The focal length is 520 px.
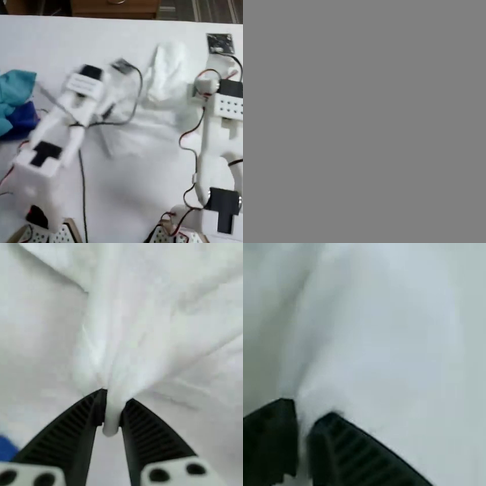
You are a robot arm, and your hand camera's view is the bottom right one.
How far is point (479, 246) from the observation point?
22.9 cm

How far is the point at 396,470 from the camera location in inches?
3.63

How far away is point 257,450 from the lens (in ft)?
0.314

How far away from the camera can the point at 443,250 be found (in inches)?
8.95
